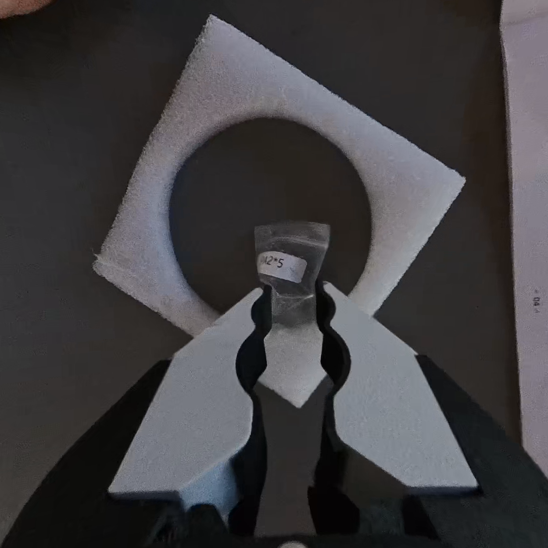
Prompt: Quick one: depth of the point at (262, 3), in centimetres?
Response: 15.9 centimetres

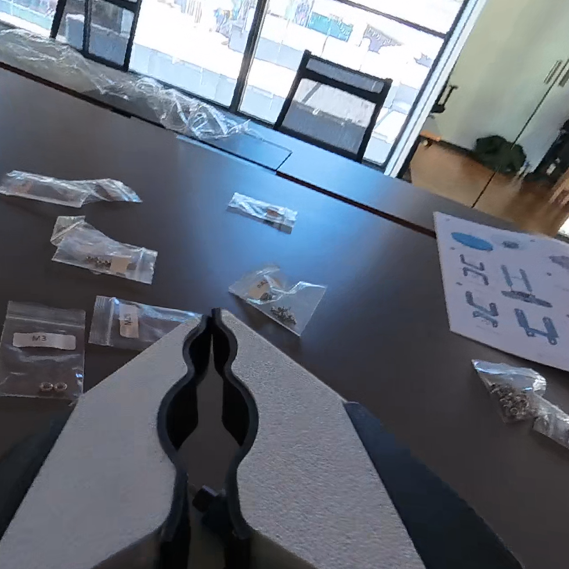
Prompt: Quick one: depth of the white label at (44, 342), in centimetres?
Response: 22.1 centimetres

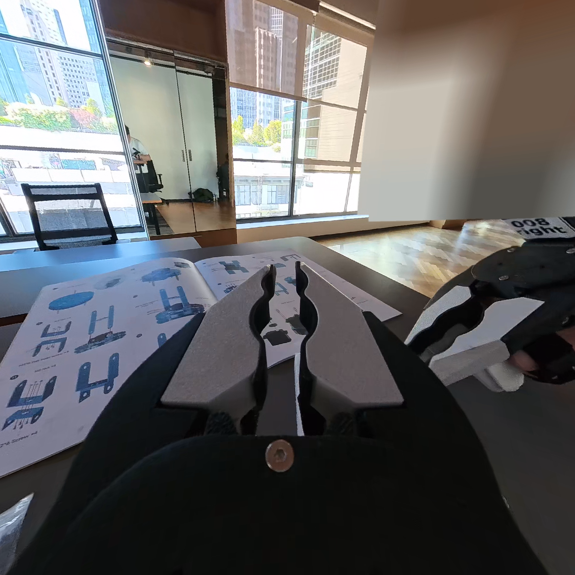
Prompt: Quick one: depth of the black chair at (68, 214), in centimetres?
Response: 177.0 centimetres

